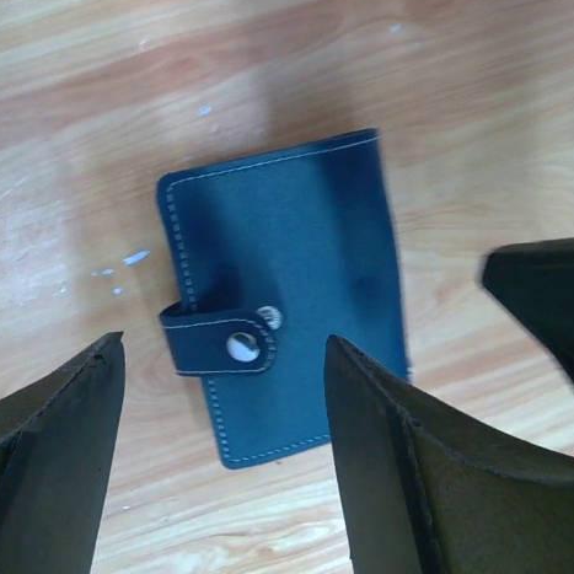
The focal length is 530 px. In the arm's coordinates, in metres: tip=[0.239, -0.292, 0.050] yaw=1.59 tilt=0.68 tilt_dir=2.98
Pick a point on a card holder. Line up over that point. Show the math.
Card holder: at (278, 223)
Where the gripper would land: (217, 331)
Offset right in the image ≈ 0.021 m
Offset up in the image ≈ 0.032 m
Image right, in the arm's axes = (cos(yaw), sin(yaw)) = (cos(1.59), sin(1.59)) = (-0.019, 1.000)
Image up, in the arm's axes = (-sin(yaw), cos(yaw)) = (-1.000, -0.019)
Move = offset right × image right + offset up × image up = 0.021 × (-0.019, 1.000) + 0.032 × (-1.000, -0.019) = (-0.032, 0.020) m
New position = tip + move = (0.239, -0.292) + (-0.032, 0.020) = (0.207, -0.272) m
Distance to move = √((-0.032)² + 0.020²) = 0.038 m
Lined up before the move (within 0.02 m)? 0.038 ≥ 0.02, so no
